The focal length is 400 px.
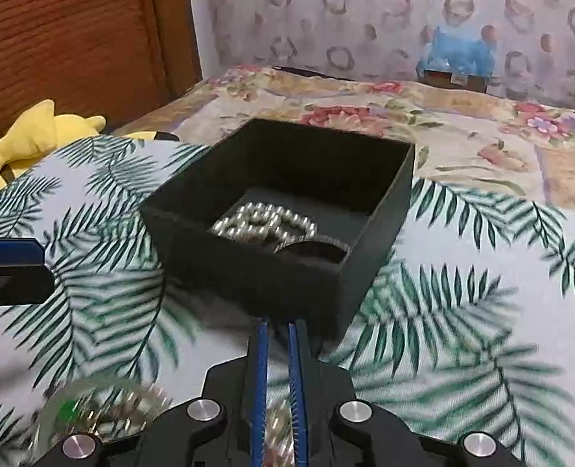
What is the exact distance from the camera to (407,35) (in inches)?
69.78

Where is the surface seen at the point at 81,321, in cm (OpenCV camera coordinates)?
(-13.3, 5.7, 23.0)

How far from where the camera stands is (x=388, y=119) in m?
1.11

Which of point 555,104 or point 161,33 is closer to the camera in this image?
point 161,33

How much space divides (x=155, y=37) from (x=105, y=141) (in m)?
1.03

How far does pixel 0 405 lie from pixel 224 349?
0.482 feet

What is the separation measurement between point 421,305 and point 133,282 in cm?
18.4

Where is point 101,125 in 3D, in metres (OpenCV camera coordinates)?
(-0.471, -0.276, 0.913)

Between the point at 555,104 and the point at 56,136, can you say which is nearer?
the point at 56,136

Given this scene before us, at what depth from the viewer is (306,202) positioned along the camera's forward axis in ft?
0.99

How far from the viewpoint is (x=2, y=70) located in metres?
0.76

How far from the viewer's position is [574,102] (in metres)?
1.52

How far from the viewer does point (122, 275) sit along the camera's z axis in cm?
26.1

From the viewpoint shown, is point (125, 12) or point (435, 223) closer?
point (435, 223)

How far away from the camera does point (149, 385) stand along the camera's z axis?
0.630 ft

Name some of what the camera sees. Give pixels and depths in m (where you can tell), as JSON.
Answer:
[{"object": "yellow plush toy", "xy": [32, 148], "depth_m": 0.634}, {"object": "dark bangle", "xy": [310, 248]}, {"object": "pearl necklace", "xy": [265, 222]}]

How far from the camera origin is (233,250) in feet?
0.64

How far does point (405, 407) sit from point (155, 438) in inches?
5.43
